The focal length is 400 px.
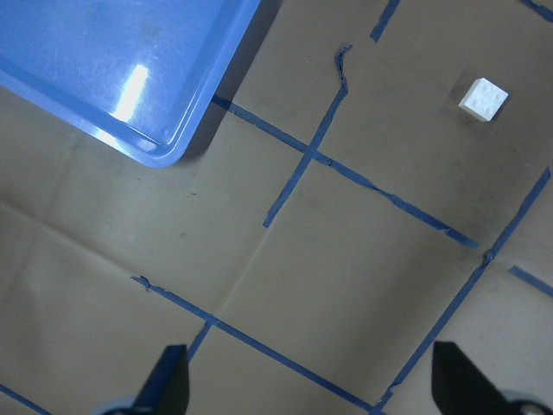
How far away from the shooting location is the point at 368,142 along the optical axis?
0.44m

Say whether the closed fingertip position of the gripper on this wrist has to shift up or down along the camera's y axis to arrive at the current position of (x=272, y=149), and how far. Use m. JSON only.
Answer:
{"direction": "up", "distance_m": 0.123}

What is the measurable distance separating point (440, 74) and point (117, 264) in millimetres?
426

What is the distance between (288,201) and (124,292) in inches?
9.14

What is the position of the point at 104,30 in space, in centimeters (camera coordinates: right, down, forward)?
(-19.2, -19.6, 44.4)

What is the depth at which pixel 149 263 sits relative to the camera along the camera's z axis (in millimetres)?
485

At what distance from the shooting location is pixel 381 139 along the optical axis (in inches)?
17.20

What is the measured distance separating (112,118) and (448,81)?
1.213ft

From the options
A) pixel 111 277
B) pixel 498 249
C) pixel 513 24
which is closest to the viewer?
pixel 513 24

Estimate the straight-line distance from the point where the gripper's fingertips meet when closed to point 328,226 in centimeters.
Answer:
30.4

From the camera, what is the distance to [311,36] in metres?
0.43

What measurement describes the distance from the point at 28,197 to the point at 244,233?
0.876 ft

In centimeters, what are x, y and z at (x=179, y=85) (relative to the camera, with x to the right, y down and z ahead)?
(-11.0, -13.6, 44.7)

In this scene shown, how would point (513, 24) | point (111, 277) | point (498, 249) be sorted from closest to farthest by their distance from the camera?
1. point (513, 24)
2. point (498, 249)
3. point (111, 277)

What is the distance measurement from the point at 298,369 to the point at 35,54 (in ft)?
1.57

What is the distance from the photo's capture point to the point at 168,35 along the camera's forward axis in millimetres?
439

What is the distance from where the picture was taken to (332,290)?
1.542ft

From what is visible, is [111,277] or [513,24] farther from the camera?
[111,277]

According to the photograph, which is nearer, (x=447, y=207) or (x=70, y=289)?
(x=447, y=207)

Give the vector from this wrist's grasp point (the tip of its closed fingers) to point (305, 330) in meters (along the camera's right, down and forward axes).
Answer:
(0.021, 0.090, 0.321)

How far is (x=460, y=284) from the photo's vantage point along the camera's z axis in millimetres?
456

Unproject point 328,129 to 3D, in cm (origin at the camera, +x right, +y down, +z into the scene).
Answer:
(5.5, -8.6, 44.0)

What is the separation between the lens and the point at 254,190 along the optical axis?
0.46 metres

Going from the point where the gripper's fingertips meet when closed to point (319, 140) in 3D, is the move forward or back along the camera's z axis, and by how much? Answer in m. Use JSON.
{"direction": "forward", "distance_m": 0.283}

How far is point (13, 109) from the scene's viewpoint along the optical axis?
47.1 centimetres

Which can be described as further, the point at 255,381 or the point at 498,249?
the point at 255,381

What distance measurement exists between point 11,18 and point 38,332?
379mm
